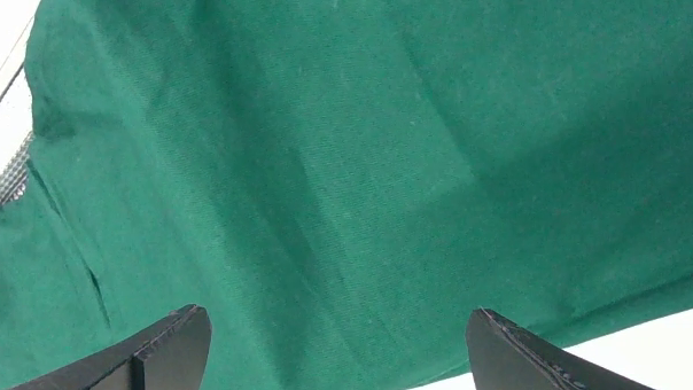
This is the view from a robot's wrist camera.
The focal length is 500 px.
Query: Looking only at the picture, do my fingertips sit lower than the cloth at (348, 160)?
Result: yes
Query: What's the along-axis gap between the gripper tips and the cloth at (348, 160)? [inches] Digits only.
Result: 4.1
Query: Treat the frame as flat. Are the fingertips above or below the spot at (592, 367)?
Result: above
